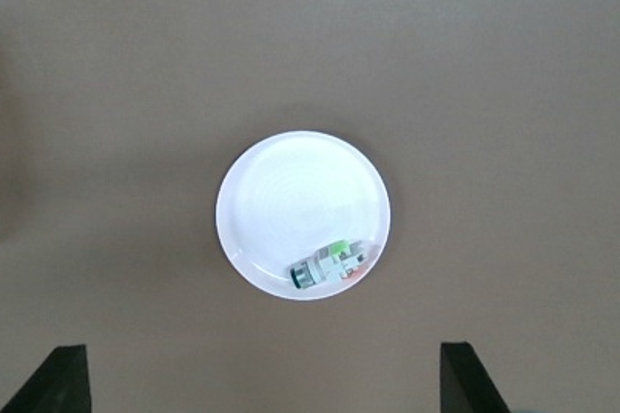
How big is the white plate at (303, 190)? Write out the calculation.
Real size ≈ 18.3 cm
Edge pixels: (216, 215), (389, 215)
Apparent size = 389 − 216 = 173 px
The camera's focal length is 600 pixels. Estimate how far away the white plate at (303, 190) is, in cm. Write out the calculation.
Depth = focal length × real size / apparent size = 600 × 18.3 / 173 = 63.5 cm
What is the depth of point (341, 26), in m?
0.619
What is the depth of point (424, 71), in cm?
62.3
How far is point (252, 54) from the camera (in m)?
0.625
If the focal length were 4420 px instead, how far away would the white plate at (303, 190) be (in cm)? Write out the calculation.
Depth = focal length × real size / apparent size = 4420 × 18.3 / 173 = 467.5 cm
